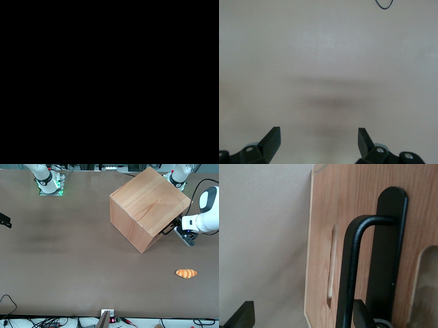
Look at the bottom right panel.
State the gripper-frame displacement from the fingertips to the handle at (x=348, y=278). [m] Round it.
right: 0.04, up: 0.03 and back: 0.04
